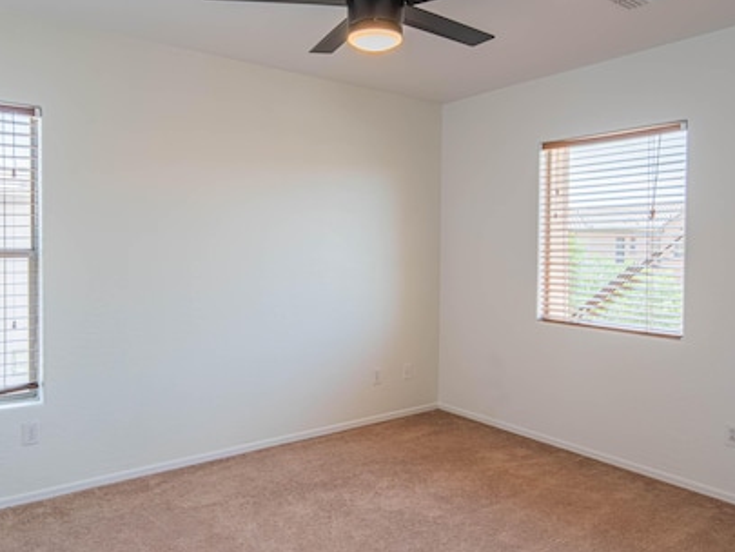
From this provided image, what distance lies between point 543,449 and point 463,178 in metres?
2.13

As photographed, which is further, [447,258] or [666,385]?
[447,258]

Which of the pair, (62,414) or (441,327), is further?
(441,327)

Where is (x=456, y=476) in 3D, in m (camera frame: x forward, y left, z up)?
(3.48, -0.53, -1.20)

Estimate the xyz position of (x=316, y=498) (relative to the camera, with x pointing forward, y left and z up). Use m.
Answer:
(3.12, 0.29, -1.21)

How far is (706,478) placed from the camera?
334 centimetres

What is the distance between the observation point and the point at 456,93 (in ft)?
14.4

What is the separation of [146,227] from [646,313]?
3128 mm

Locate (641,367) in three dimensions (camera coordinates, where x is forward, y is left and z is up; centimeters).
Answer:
(358, -168, -55)

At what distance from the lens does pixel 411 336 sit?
466 centimetres

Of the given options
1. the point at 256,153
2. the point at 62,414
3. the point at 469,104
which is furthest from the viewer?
the point at 469,104

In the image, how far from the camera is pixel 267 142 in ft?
12.2

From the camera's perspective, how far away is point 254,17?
2.82 metres

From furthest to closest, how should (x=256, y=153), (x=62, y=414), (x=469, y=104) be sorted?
(x=469, y=104) > (x=256, y=153) > (x=62, y=414)

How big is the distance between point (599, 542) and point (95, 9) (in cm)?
363

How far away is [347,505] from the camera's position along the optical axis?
3.05 meters

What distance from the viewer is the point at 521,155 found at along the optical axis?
4184 millimetres

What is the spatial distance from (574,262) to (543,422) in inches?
45.8

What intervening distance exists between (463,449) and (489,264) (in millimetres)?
1410

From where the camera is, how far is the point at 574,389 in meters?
3.95

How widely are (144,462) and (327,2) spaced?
2773mm

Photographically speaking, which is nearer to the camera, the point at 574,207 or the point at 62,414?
the point at 62,414

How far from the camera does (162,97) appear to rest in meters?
3.25
